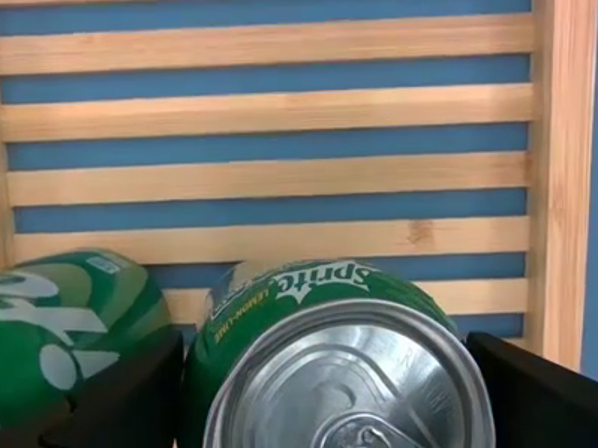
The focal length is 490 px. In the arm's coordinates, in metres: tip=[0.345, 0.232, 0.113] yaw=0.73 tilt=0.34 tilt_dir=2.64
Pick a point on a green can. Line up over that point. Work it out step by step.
Green can: pixel (331, 402)
Where the gripper would land: (326, 355)
Offset right in the image: about 0.002 m
Offset up in the image: about -0.002 m
Image right, in the arm's axes = (cos(yaw), sin(yaw)) = (cos(0.73), sin(0.73)) = (0.745, 0.667)
Image up, in the arm's axes = (-sin(yaw), cos(yaw)) = (-0.667, 0.745)
Move = offset right * image right + offset up * image up = 0.002 * (0.745, 0.667) + (-0.002) * (-0.667, 0.745) = (0.003, 0.000) m
New position = tip + move = (0.345, 0.232) + (0.003, 0.000) = (0.348, 0.232) m
Distance to move = sqrt(0.003^2 + 0.000^2) = 0.003 m
Lined up to begin with (within 0.02 m)? 0.003 < 0.02, so yes
